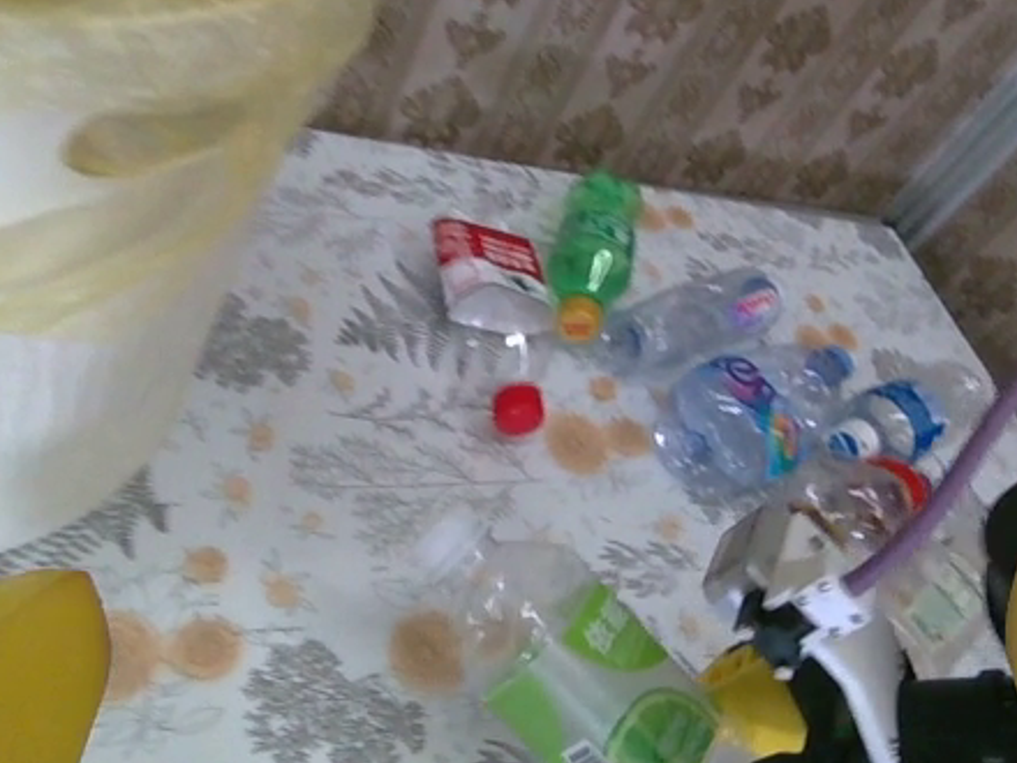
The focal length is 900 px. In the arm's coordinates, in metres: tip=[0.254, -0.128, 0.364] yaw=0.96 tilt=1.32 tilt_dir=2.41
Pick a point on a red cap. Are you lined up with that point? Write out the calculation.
Red cap: at (516, 403)
Spot straight below the gripper: below the picture
Error right in the picture ~ 0.117 m
Error up in the picture ~ 0.298 m
Picture right, in the arm's axes = (cos(yaw), sin(yaw)) = (cos(0.96), sin(0.96)) = (0.574, 0.819)
Picture up, in the arm's axes = (-sin(yaw), cos(yaw)) = (-0.819, 0.574)
Move = error right * picture right + error up * picture up = 0.117 * (0.574, 0.819) + 0.298 * (-0.819, 0.574) = (-0.177, 0.267) m
Goal = tip + move = (0.254, -0.128) + (-0.177, 0.267) = (0.077, 0.139) m
Distance to move = sqrt((-0.177)**2 + 0.267**2) = 0.320 m
Lined up (within 0.02 m)? 0.320 >= 0.02, so no
